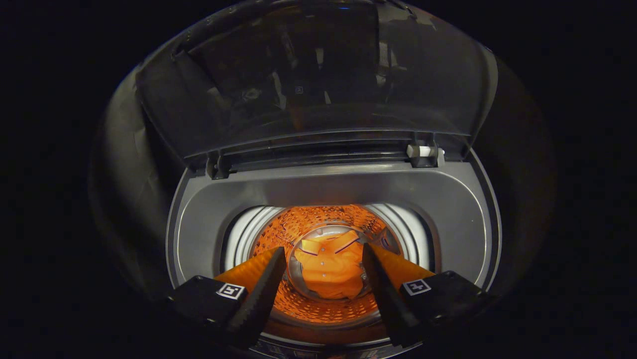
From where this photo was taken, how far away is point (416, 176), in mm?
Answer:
142 mm
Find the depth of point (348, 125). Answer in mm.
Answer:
143 mm
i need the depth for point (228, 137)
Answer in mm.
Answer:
152 mm
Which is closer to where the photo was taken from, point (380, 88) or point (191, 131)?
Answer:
point (380, 88)
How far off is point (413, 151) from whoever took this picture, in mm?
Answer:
138 mm
